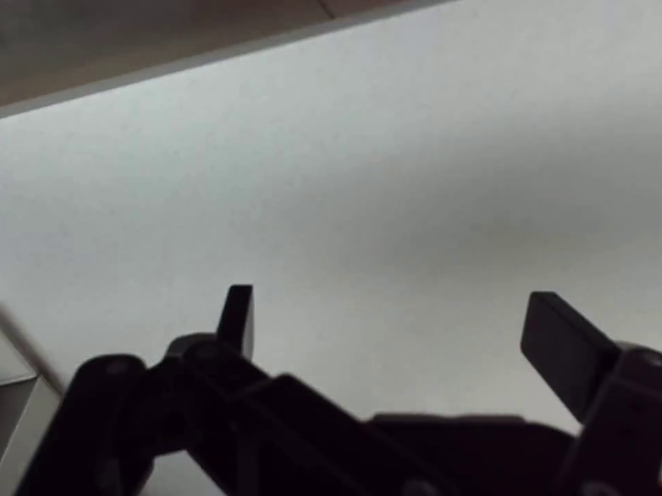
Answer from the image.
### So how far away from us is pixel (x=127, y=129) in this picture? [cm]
38.6 cm.

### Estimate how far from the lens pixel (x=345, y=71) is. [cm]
38.5 cm.

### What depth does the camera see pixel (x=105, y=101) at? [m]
0.372 m.

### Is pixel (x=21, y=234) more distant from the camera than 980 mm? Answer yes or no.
No.

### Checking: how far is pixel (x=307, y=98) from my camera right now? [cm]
39.2 cm.

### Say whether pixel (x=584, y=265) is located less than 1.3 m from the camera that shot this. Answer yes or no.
Yes.

